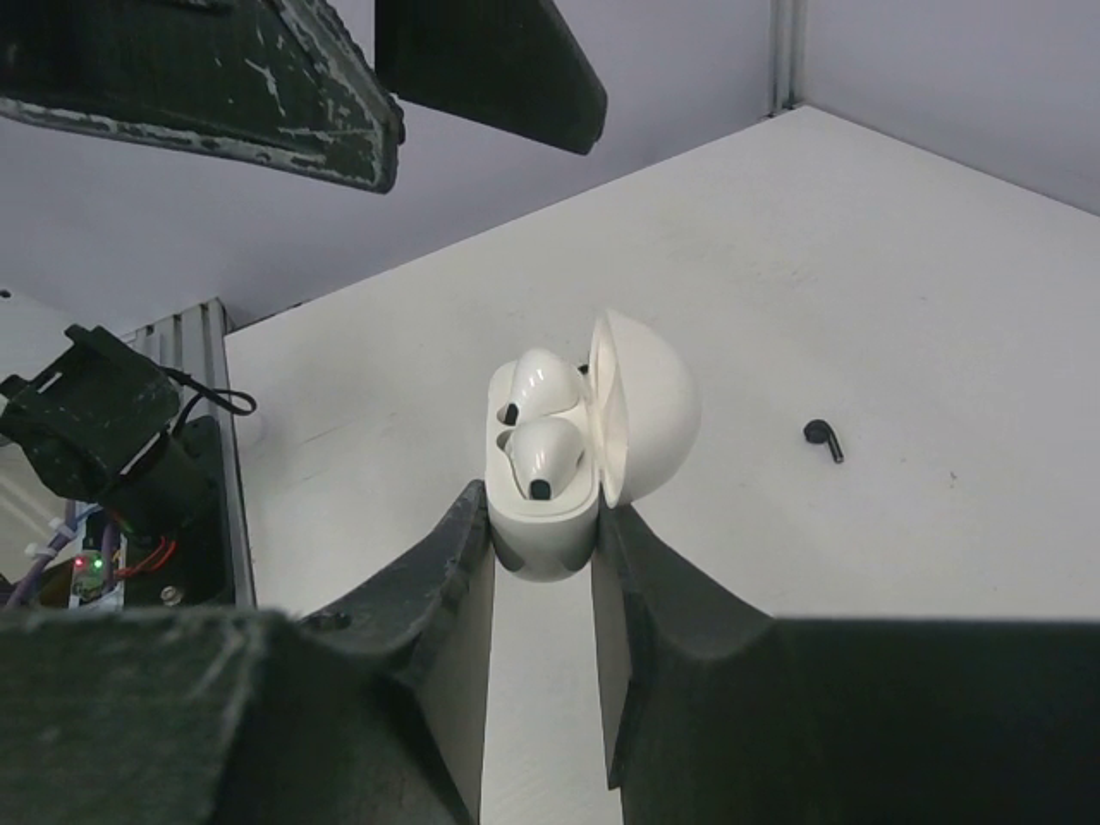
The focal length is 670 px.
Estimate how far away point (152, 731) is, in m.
0.03
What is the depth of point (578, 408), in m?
0.13
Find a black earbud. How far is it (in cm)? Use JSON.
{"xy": [818, 433], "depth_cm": 42.5}
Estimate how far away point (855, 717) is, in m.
0.03
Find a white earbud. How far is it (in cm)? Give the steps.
Position in the image: (543, 447)
Endpoints: (512, 470), (583, 445)
Apparent size = √((583 - 512)² + (470 - 445)²) = 75 px
Physical size ≈ 1.3 cm
Depth = focal length · physical size / apparent size = 670 · 1.3 / 75 = 11.6 cm
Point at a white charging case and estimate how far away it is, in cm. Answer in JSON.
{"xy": [640, 413], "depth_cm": 11.5}
